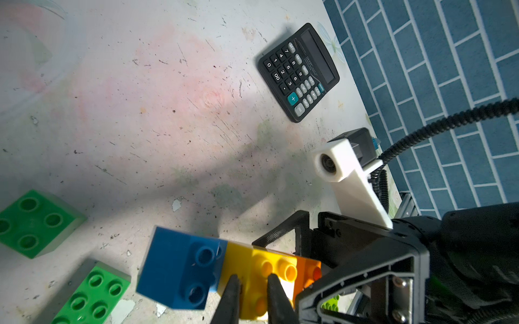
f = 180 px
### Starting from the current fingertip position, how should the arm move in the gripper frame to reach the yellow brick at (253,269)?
left: 0.0 cm; up: 0.7 cm; back: 0.1 cm

